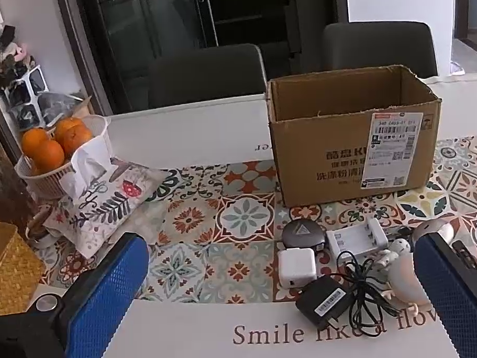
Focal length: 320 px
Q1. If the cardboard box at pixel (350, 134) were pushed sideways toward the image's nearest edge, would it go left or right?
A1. right

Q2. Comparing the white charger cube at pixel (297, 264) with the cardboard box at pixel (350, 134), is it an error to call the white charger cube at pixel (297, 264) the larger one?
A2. yes

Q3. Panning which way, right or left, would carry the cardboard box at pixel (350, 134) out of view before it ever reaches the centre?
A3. left

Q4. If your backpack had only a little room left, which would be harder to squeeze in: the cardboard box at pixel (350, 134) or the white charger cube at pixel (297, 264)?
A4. the cardboard box

